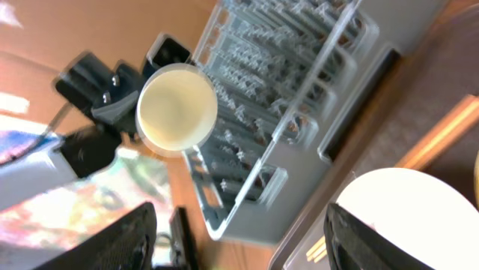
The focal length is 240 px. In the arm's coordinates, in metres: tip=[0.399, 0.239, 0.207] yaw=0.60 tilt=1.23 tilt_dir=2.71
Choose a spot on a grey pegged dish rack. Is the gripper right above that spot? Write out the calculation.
Grey pegged dish rack: pixel (273, 61)
Spot straight below the gripper: (449, 250)
Gap right in the picture ~ -0.164 m
Gap up in the picture ~ 0.347 m
Picture right, in the arm's axes = (cos(yaw), sin(yaw)) = (cos(0.60), sin(0.60)) = (0.825, 0.565)
Picture up, in the arm's axes = (-sin(yaw), cos(yaw)) = (-0.565, 0.825)
Move = gap right * picture right + gap up * picture up = -0.164 * (0.825, 0.565) + 0.347 * (-0.565, 0.825) = (-0.331, 0.194) m
New position = tip + move = (0.399, 0.239) + (-0.331, 0.194) = (0.068, 0.433) m
Length of the move = sqrt((-0.331)**2 + 0.194**2) = 0.384 m
Lined up (within 0.02 m)? 0.384 >= 0.02, so no
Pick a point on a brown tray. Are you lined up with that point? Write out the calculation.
Brown tray: pixel (438, 78)
Spot straight below the gripper: (449, 250)
Gap right in the picture ~ 0.046 m (as if seen from straight overhead; perspective puts the point's pixel left of the landing spot)
Gap up in the picture ~ 0.155 m
Picture right, in the arm's axes = (cos(yaw), sin(yaw)) = (cos(0.60), sin(0.60)) = (0.825, 0.565)
Picture up, in the arm's axes = (-sin(yaw), cos(yaw)) = (-0.565, 0.825)
Move = gap right * picture right + gap up * picture up = 0.046 * (0.825, 0.565) + 0.155 * (-0.565, 0.825) = (-0.050, 0.154) m
New position = tip + move = (0.399, 0.239) + (-0.050, 0.154) = (0.349, 0.393) m
Length of the move = sqrt((-0.050)**2 + 0.154**2) = 0.162 m
Lined up (within 0.02 m)? 0.162 >= 0.02, so no
